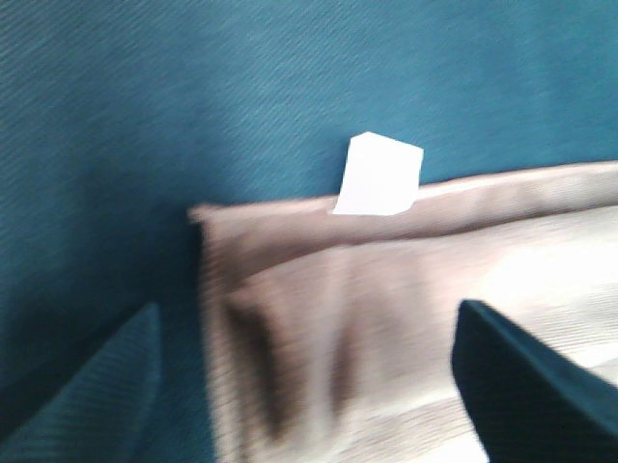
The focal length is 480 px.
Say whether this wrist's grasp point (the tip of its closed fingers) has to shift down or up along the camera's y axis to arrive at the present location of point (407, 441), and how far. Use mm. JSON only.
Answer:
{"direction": "down", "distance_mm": 50}

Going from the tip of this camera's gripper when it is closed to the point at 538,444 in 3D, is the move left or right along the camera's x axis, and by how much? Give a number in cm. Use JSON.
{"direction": "right", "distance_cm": 4.0}

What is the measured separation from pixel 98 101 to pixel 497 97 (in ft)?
0.53

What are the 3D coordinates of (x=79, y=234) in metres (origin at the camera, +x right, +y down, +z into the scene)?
(-0.066, 0.007, 0.138)

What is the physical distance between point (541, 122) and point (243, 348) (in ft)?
0.55

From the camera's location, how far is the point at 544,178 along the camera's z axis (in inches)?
8.43

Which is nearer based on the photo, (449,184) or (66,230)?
(66,230)

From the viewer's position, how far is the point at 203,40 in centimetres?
16.1

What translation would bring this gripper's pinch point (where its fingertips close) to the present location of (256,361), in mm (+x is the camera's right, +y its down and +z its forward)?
(-16, 16, 30)

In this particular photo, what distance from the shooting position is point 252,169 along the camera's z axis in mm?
163

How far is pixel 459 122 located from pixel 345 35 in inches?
2.34

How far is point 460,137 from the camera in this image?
0.650 feet

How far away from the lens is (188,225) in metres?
0.15

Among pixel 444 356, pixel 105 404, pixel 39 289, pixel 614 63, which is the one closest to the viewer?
pixel 105 404

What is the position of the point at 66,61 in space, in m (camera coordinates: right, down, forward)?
(-0.072, -0.044, 0.143)

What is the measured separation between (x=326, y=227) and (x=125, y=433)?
93 millimetres

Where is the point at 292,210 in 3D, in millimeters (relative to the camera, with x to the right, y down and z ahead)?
(-5, 0, 165)

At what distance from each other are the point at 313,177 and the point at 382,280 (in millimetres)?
45

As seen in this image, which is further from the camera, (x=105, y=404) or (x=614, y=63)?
(x=614, y=63)

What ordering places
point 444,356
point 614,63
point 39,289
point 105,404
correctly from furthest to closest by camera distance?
point 614,63, point 444,356, point 39,289, point 105,404

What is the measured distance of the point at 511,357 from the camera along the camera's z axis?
92 millimetres

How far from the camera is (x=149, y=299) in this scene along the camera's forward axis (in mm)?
142

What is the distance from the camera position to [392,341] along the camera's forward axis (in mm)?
168

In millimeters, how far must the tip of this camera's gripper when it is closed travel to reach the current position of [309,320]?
35

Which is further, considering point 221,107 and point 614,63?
point 614,63

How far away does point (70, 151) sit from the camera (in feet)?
0.46

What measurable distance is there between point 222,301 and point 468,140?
4.76 inches
